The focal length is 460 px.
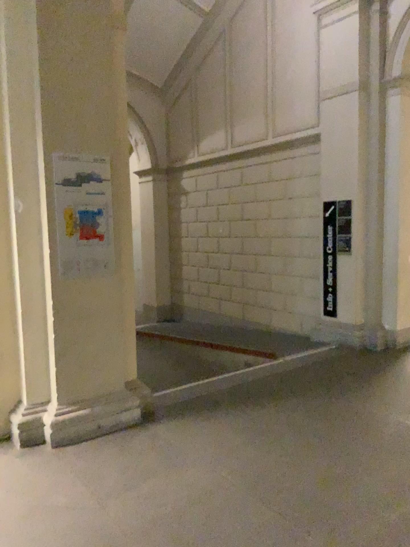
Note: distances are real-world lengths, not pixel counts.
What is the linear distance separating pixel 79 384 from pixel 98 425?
34cm

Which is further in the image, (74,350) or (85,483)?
(74,350)

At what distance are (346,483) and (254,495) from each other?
568 millimetres

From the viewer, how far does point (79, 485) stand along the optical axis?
9.12 ft

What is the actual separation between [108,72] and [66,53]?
330mm

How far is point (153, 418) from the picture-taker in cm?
369

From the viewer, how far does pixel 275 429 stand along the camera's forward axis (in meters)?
3.46

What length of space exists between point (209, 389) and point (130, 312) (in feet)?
3.77

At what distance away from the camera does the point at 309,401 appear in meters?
3.96

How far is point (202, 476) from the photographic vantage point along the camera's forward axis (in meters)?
2.84

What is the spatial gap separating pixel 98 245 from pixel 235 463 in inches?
71.4

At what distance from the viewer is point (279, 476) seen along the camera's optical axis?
111 inches

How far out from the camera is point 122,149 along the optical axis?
353 cm

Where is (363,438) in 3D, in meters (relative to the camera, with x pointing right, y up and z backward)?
(1.13, -1.19, -3.30)

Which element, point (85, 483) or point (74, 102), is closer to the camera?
point (85, 483)

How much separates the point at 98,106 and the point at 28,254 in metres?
1.20

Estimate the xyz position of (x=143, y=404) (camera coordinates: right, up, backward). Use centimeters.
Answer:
(-50, -105, -367)

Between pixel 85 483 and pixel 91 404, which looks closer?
pixel 85 483

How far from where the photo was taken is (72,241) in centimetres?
334

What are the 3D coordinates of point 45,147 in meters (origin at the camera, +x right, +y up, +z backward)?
(-1.11, 0.86, -3.18)

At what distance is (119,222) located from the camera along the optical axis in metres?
3.54
